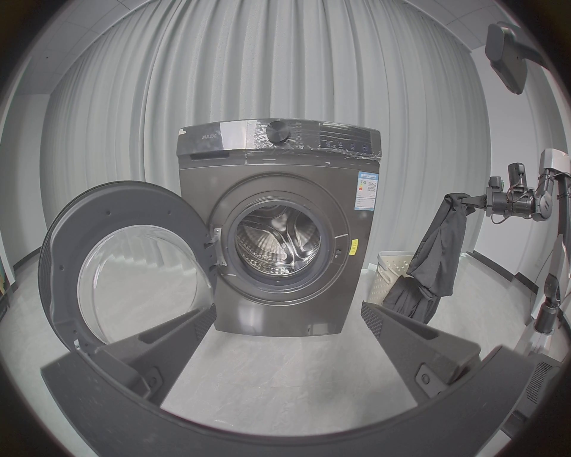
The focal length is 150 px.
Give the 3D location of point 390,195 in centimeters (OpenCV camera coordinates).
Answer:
(77.7, -23.9, 99.1)

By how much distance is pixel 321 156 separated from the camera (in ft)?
1.238

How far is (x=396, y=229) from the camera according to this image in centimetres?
110.7

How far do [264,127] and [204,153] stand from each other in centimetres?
18.0

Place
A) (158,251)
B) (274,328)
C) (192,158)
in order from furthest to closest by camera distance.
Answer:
(274,328), (192,158), (158,251)

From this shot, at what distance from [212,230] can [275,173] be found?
0.862ft

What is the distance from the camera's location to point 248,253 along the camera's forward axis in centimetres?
59.2

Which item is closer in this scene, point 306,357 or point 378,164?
point 378,164

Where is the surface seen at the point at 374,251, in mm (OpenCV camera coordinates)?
(731, 198, 1152)

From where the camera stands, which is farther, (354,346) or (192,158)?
(354,346)

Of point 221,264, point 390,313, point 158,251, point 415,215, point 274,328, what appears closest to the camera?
point 390,313

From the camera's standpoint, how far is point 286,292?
529mm

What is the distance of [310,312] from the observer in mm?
563

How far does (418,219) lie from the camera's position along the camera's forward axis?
1071mm

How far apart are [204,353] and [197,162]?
75.6cm

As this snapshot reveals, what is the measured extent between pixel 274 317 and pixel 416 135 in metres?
1.506

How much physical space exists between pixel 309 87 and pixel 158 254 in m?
1.124

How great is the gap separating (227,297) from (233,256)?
181mm

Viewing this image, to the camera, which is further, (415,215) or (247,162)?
(415,215)

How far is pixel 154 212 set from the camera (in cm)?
26.2

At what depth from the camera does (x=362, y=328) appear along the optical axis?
2.151 ft

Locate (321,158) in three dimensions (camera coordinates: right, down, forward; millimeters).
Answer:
(94, -183, 379)

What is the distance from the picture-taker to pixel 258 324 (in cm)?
58.9
